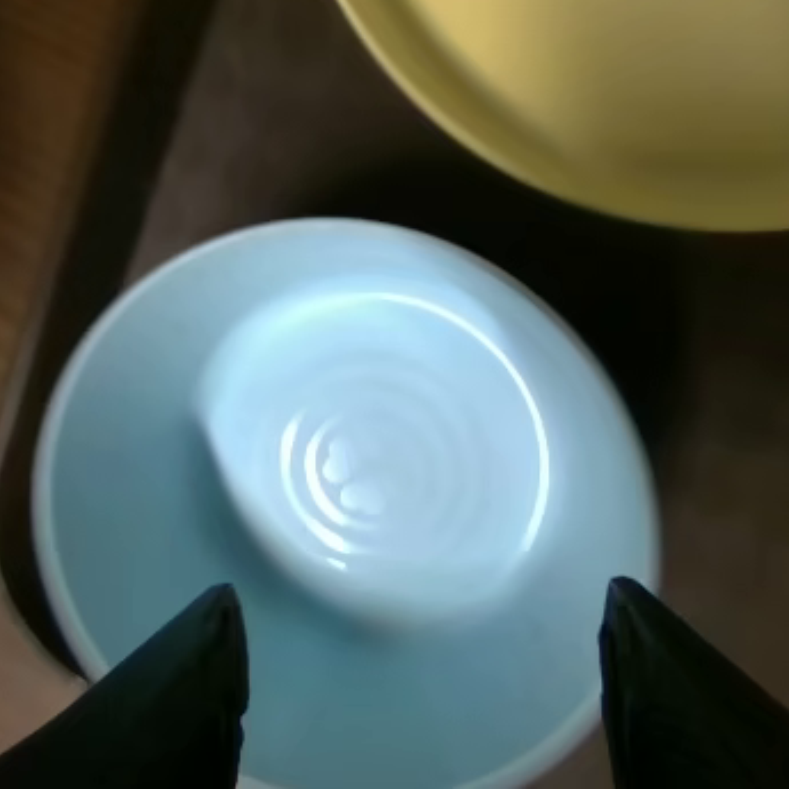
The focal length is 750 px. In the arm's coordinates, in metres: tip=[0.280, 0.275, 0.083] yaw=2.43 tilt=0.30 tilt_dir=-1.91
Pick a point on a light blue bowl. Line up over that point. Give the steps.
Light blue bowl: pixel (453, 705)
Spot straight below the gripper: (448, 476)
Offset right in the image ≈ 0.003 m
Offset up in the image ≈ -0.042 m
Image right, in the arm's axes = (cos(yaw), sin(yaw)) = (cos(2.43), sin(2.43)) = (-0.757, 0.653)
Image up, in the arm's axes = (-sin(yaw), cos(yaw)) = (-0.653, -0.757)
Move = offset right * image right + offset up * image up = 0.003 * (-0.757, 0.653) + (-0.042) * (-0.653, -0.757) = (0.025, 0.034) m
New position = tip + move = (0.280, 0.275) + (0.025, 0.034) = (0.305, 0.309) m
Distance to move = sqrt(0.025^2 + 0.034^2) = 0.042 m
Lined up before moving (within 0.02 m)? 0.042 >= 0.02, so no
